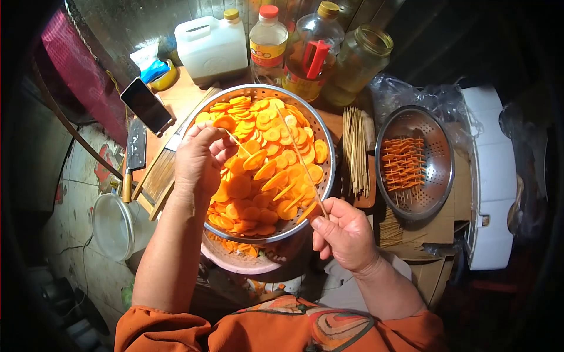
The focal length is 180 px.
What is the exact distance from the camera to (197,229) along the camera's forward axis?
0.222 metres

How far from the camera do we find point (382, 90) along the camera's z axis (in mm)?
554

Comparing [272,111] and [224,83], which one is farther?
[224,83]

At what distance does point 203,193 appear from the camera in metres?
0.227

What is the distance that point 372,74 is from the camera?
0.335 m

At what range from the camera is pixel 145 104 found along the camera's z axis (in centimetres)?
76.2

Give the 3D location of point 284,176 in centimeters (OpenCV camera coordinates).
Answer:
(0.0, 1.0, 25.1)

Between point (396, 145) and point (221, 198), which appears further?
point (396, 145)

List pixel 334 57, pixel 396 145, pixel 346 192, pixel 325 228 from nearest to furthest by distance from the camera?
pixel 325 228 → pixel 334 57 → pixel 346 192 → pixel 396 145

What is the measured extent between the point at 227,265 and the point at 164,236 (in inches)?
14.96

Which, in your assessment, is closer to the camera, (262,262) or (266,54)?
(266,54)

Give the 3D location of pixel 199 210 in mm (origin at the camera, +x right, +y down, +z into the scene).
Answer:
(-115, 56, 222)

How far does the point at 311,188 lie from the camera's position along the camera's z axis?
1.281 feet

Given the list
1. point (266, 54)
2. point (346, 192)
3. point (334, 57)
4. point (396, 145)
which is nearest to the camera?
point (266, 54)

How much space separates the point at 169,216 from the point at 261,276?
0.573 m

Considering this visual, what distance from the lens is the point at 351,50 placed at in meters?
0.285

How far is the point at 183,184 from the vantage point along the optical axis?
208mm

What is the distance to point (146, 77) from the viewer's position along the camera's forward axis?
374 millimetres

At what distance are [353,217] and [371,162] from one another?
12.78 inches

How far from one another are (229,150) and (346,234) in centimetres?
21.1

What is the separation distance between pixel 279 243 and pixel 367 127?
0.455 metres

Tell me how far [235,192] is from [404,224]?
752 mm

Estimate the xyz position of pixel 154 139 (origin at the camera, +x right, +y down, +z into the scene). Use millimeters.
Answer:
(-381, -87, 427)
